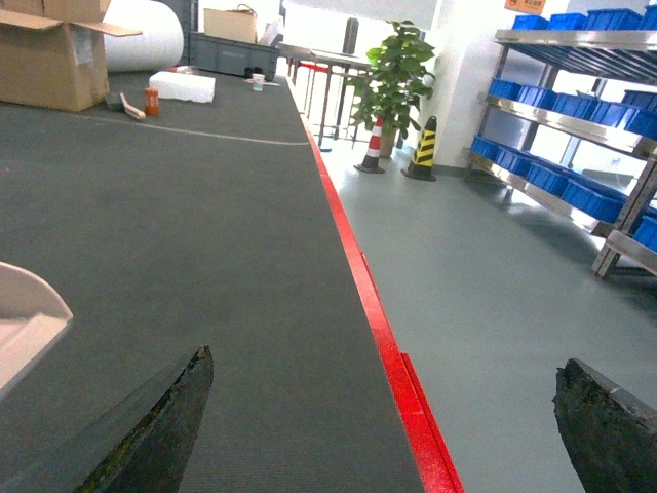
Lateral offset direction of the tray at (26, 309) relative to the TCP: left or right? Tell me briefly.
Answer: Looks like left.
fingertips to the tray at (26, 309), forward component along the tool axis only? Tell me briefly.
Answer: 11.8 cm.
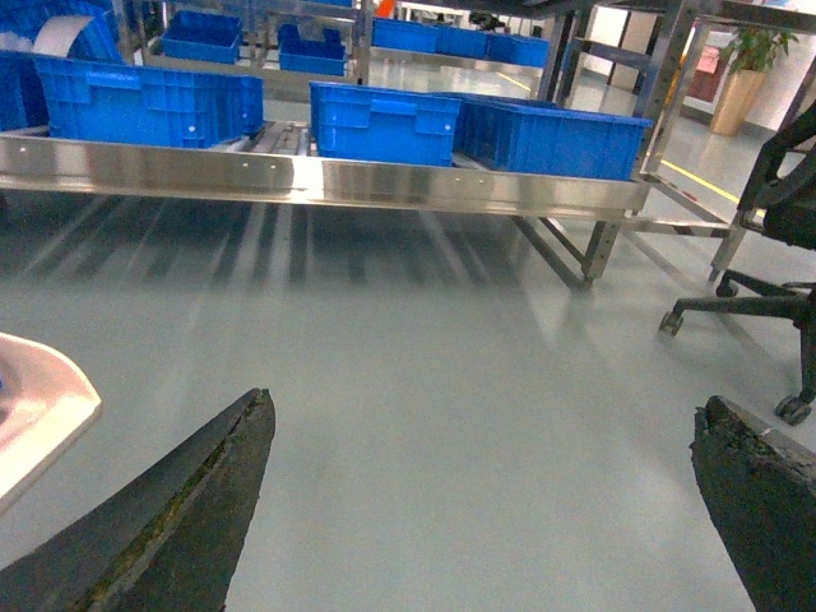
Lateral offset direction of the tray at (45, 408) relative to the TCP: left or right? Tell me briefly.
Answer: Looks like left.
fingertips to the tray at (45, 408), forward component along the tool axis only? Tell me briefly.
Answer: 10.0 cm.
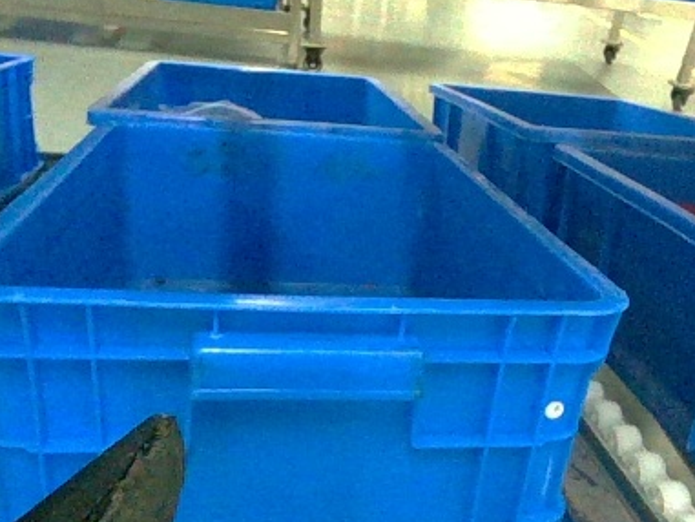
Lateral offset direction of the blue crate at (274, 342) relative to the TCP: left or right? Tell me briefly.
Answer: Looks like left.
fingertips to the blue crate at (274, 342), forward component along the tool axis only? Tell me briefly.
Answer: 19.4 cm.
